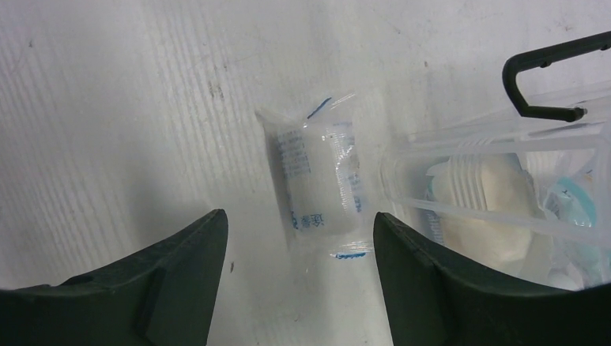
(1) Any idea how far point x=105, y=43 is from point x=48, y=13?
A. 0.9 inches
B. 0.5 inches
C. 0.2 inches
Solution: A
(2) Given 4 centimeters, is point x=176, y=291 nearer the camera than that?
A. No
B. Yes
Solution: A
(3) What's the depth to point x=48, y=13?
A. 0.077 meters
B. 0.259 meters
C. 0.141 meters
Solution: C
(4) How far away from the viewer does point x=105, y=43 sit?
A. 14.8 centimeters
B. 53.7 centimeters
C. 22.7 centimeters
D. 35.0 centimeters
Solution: A
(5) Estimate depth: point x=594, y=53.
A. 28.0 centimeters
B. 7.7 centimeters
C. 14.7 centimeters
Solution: A
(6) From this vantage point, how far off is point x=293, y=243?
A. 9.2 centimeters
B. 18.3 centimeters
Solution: B
